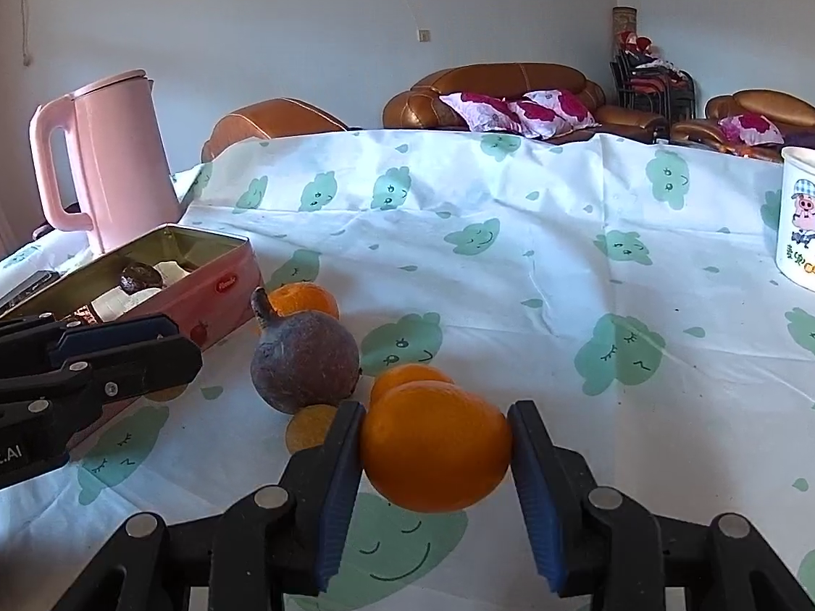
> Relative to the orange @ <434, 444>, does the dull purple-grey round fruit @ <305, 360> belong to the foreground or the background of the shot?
the background
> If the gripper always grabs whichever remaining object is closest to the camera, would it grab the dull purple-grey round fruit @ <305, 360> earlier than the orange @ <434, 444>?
no
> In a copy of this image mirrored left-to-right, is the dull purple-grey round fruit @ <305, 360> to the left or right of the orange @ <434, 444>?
right
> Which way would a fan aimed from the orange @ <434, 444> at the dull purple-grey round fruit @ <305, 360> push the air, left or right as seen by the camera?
left
